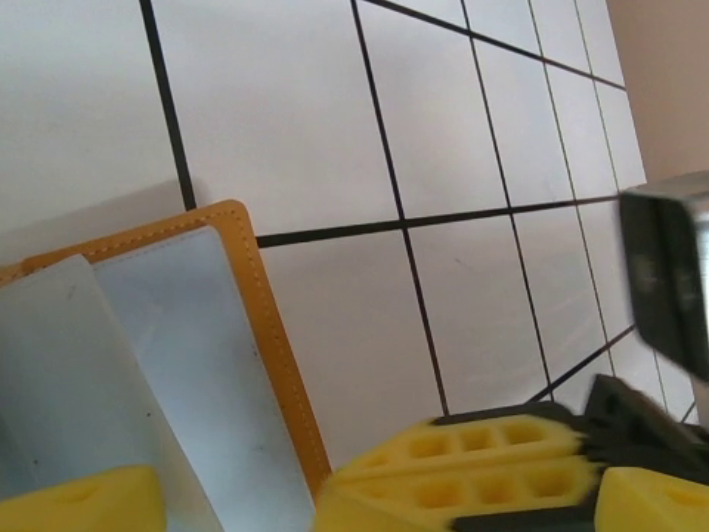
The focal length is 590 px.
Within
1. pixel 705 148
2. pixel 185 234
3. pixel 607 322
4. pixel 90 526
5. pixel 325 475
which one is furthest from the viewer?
pixel 705 148

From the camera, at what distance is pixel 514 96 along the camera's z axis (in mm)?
351

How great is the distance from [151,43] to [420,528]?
14.8 cm

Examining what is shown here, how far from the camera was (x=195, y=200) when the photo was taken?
0.172 m

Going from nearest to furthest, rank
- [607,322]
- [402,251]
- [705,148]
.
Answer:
[402,251] → [607,322] → [705,148]

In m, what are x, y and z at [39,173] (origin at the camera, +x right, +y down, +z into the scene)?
(-0.075, -0.022, 0.141)

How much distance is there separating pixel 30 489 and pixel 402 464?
7.8 cm

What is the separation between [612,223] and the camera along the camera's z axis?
0.443m

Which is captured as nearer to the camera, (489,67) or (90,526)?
(90,526)

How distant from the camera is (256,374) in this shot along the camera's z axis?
16.0cm

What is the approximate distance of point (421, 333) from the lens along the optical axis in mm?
240

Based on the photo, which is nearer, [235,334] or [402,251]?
[235,334]

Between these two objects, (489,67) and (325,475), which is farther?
(489,67)

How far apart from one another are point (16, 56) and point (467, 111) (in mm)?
215

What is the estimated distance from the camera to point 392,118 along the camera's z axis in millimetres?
252

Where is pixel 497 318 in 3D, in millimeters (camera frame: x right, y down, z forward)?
(71, 26, 287)

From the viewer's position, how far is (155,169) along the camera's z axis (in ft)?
0.539

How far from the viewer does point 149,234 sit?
0.146 metres

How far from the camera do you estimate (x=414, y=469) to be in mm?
135

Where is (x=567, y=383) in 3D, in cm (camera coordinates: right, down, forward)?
(12.4, 6.8, 33.4)

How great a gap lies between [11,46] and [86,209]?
4.1cm

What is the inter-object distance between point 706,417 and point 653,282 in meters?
0.043

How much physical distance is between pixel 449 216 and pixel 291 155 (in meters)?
0.097
